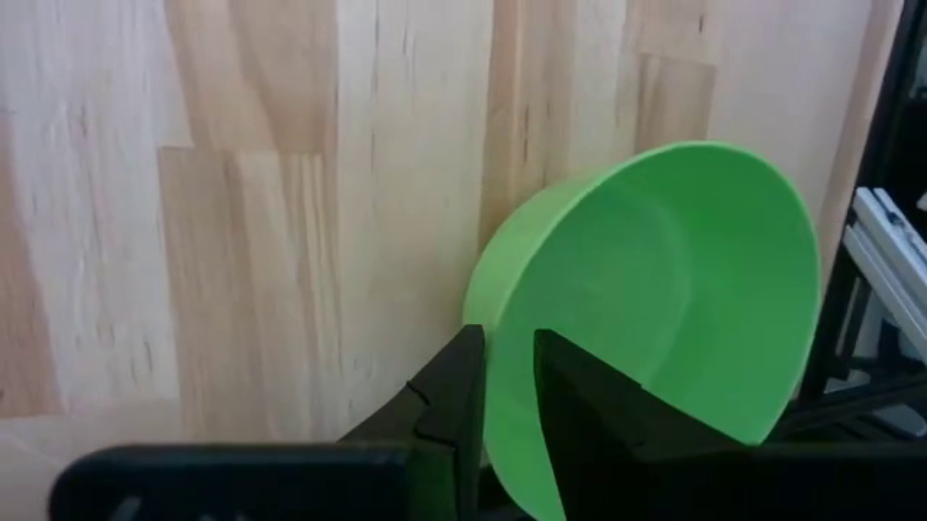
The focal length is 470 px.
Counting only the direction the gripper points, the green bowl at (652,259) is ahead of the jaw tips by 2.5 inches.
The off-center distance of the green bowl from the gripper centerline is 2.2 inches to the right.
